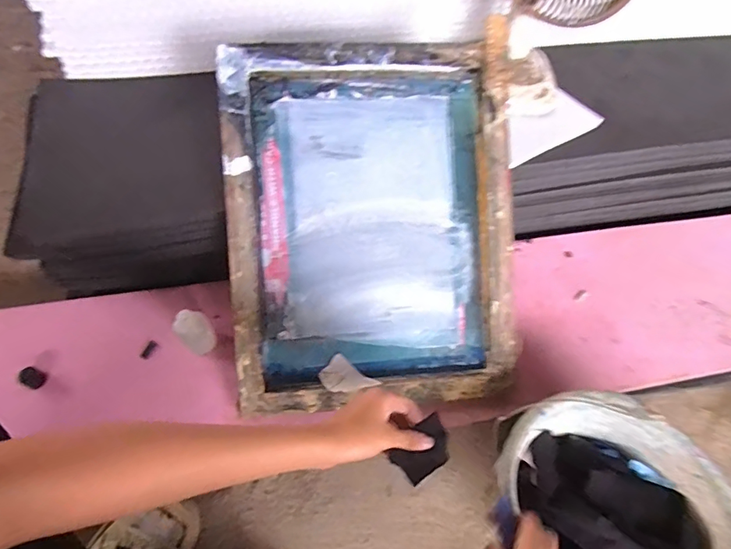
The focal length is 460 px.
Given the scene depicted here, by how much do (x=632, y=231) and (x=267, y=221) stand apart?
24.75 inches

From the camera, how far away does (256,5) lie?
26.80 inches

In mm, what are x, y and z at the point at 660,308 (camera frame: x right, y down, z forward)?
(474, 55, 737)

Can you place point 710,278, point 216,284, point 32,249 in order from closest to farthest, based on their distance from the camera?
point 32,249 → point 216,284 → point 710,278

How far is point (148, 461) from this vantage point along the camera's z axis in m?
0.285

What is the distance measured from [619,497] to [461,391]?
0.674ft

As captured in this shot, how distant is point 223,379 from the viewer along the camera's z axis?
2.104 feet

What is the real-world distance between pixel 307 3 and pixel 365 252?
0.403m

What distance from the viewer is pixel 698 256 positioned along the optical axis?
787 mm

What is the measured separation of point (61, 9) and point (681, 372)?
1009mm

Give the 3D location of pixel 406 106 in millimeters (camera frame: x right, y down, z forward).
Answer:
(55, -224, 611)

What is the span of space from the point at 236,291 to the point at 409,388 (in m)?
0.253

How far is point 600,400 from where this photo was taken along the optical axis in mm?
539

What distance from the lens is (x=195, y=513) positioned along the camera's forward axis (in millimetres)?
568

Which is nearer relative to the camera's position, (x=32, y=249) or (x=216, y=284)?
(x=32, y=249)

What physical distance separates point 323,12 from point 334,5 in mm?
20

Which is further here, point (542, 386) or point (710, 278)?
point (710, 278)

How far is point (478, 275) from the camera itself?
0.626 meters

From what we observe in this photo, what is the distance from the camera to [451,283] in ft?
2.054

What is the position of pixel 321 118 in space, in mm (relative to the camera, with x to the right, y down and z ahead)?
(-57, -203, 596)

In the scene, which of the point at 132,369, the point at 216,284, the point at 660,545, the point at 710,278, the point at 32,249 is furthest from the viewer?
the point at 710,278

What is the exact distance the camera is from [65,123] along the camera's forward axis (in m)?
0.623

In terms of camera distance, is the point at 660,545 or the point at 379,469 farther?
the point at 379,469
